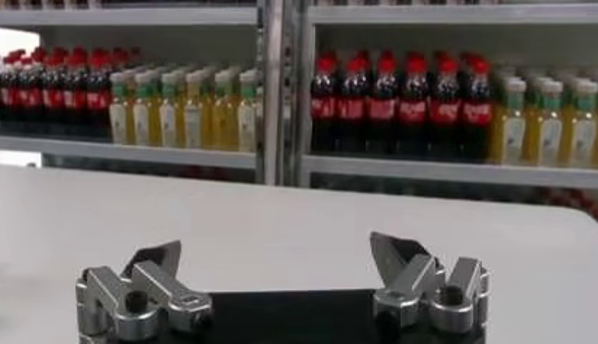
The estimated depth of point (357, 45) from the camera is 1.426 meters.
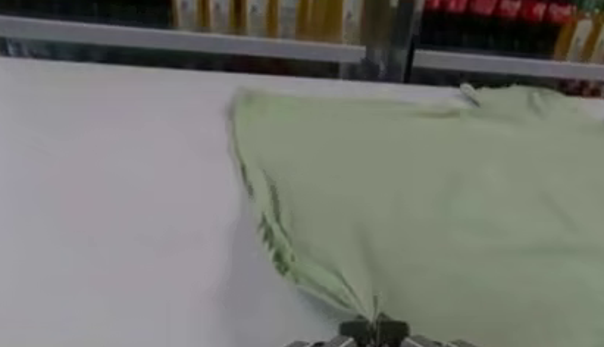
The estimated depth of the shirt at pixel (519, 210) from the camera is 0.418 meters.
